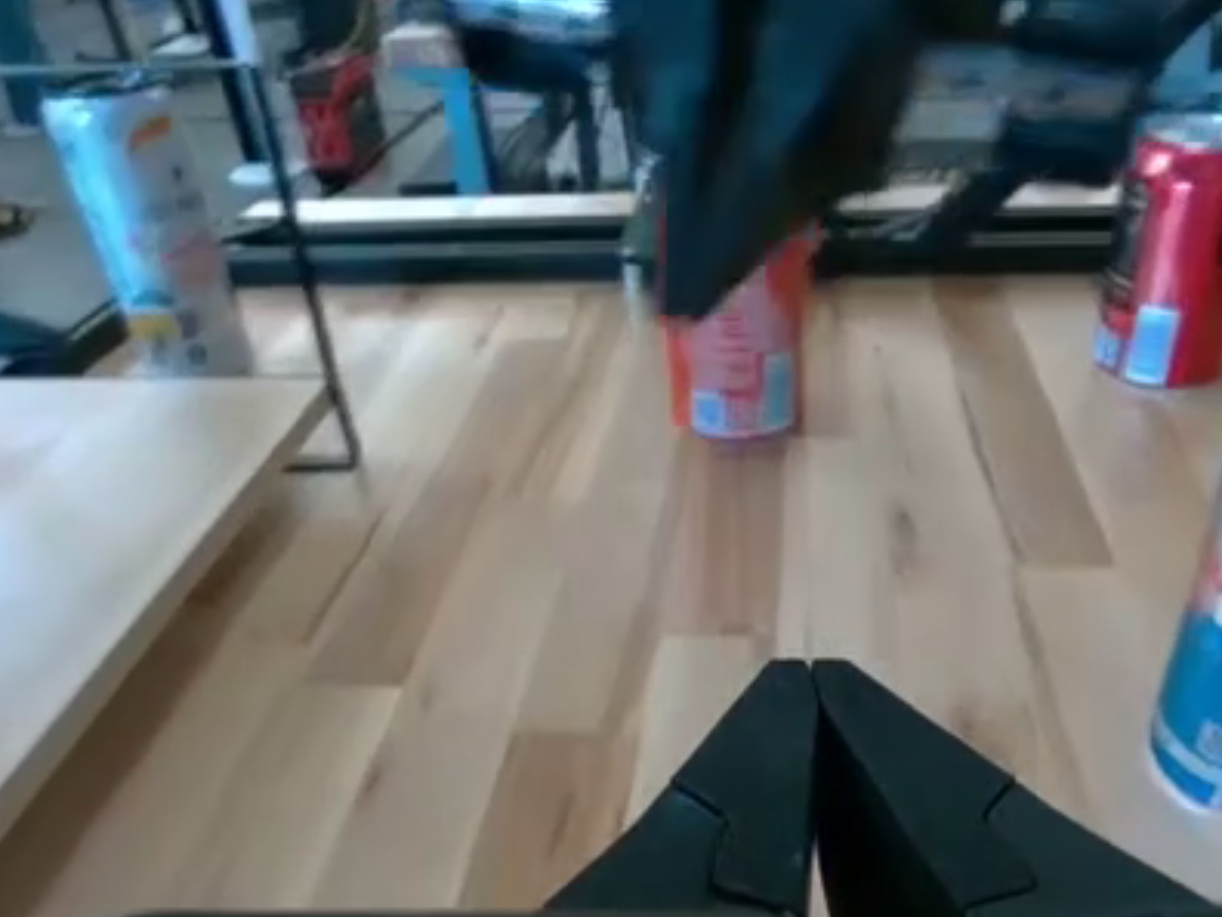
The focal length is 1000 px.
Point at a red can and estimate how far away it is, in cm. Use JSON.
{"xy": [1205, 152], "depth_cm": 43.9}
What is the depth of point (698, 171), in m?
0.220
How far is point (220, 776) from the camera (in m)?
0.326
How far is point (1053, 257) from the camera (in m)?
0.636
